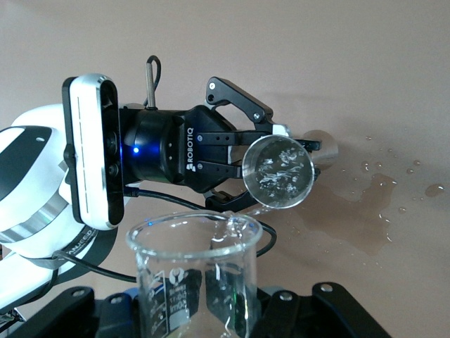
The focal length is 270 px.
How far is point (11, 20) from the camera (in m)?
0.855
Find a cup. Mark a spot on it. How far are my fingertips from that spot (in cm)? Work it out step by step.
Where the fingertips would meet: at (208, 269), depth ≈ 16.4 cm
Cup: at (195, 256), depth ≈ 10.6 cm
Ahead = object depth − fingertip depth = 10.6 − 16.4 = -5.8 cm
Right of the fingertips ≈ -0.1 cm
Down from the fingertips ≈ -2.6 cm
Straight-line distance = √(ahead² + right² + down²) = √((-5.8)² + (-0.1)² + (-2.6)²) = 6.4 cm
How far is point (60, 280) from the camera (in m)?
0.300
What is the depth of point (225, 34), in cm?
45.8
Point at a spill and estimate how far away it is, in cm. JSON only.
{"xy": [433, 190], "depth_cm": 32.8}
